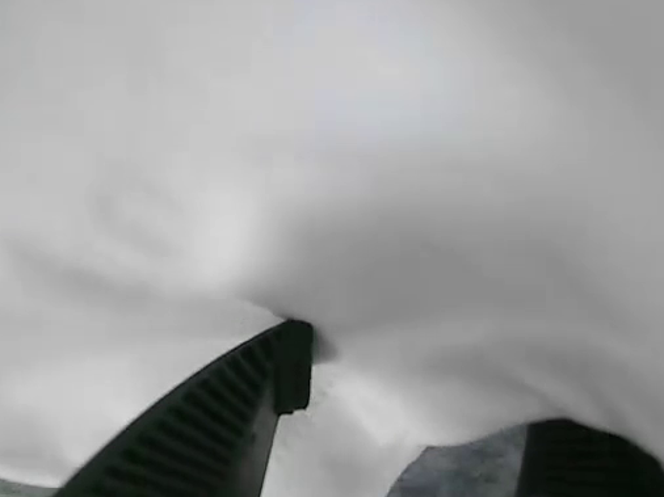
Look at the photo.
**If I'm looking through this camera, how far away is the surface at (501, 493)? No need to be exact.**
Around 6 inches.

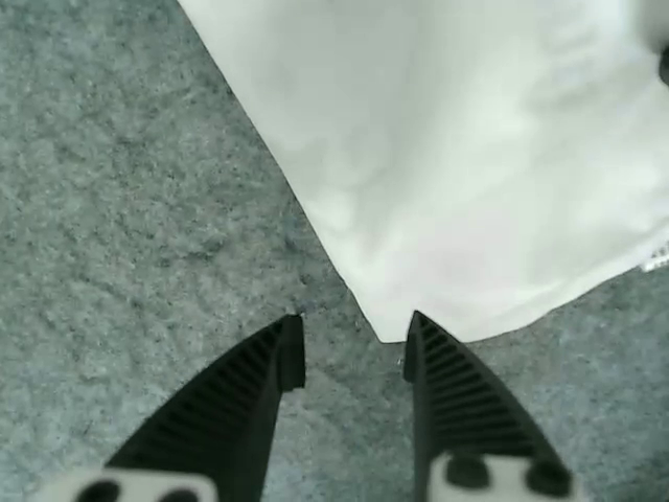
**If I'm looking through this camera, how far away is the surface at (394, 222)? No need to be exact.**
Around 7 inches.

